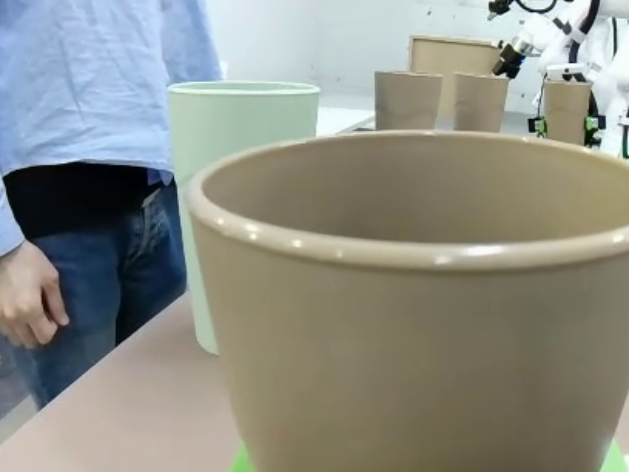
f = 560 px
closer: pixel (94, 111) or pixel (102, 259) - Pixel (94, 111).
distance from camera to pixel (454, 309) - 5.5 cm.
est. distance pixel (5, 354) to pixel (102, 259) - 161.2 cm.
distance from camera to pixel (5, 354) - 190.9 cm.
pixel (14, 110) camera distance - 54.1 cm.
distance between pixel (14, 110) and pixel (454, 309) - 61.2 cm.
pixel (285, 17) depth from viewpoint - 304.6 cm.
